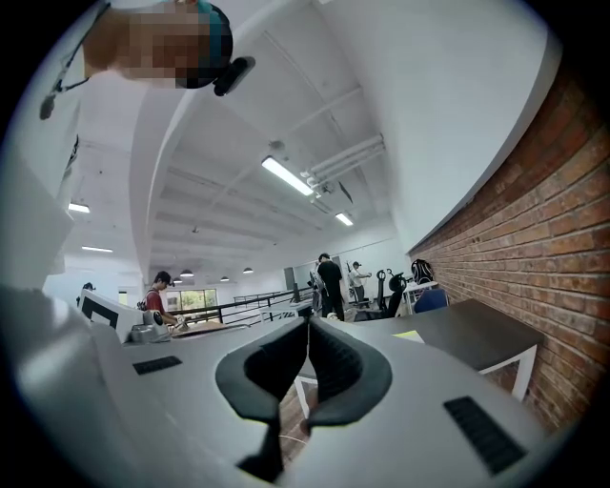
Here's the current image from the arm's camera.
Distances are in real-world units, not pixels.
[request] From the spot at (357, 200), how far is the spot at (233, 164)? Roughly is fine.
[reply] 3.4 m
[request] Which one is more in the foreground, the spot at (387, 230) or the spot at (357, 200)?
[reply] The spot at (357, 200)
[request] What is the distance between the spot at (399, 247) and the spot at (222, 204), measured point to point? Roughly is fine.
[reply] 6.1 m
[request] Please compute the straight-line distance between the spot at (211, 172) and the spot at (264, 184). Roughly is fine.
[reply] 1.2 m
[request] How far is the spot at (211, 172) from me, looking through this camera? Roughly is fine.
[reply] 2.3 m
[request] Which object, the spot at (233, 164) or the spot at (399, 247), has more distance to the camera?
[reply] The spot at (399, 247)
